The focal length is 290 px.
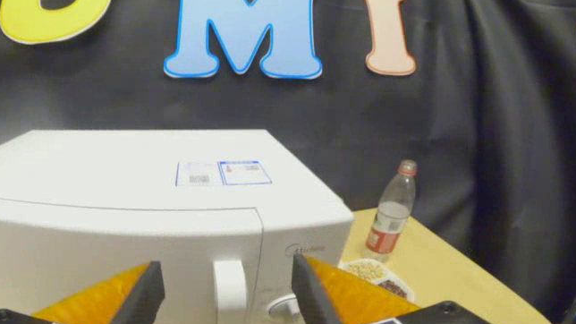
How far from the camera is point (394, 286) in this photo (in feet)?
1.447

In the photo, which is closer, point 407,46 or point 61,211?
point 61,211

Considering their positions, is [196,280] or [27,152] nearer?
[196,280]

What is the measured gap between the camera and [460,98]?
777 millimetres

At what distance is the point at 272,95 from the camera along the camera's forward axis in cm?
61.9

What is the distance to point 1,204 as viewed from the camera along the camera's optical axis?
0.470 ft

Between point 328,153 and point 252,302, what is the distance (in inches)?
20.25

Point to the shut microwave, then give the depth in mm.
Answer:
(131, 234), 169 mm

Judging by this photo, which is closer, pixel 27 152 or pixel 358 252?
pixel 27 152

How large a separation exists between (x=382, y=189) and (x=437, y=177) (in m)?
0.204

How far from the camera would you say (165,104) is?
0.543 metres

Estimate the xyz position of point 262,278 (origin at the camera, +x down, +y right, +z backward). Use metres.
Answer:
(0.110, -0.016, -0.219)

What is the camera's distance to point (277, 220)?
204 millimetres

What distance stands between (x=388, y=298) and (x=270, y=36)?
0.620 meters

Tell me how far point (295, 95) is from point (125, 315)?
60.9cm

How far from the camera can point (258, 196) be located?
0.237 metres

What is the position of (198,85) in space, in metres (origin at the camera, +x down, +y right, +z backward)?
(-0.182, -0.185, -0.558)

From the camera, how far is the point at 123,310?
0.279ft
